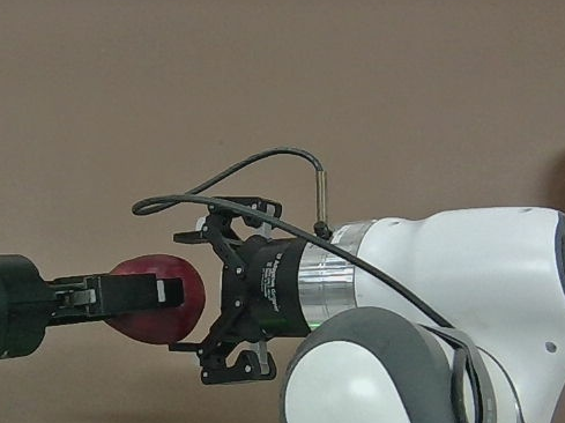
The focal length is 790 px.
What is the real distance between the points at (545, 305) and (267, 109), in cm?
54.0
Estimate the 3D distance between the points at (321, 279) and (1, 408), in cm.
47.2
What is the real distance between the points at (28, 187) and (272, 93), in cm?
30.0
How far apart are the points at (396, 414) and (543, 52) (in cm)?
70.5
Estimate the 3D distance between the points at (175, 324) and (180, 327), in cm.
0.8
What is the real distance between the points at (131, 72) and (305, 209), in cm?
26.0
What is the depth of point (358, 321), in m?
0.410
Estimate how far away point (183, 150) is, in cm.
90.1
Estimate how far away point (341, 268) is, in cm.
51.7
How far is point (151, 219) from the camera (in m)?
0.893
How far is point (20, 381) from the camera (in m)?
0.862
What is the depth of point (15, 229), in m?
0.888
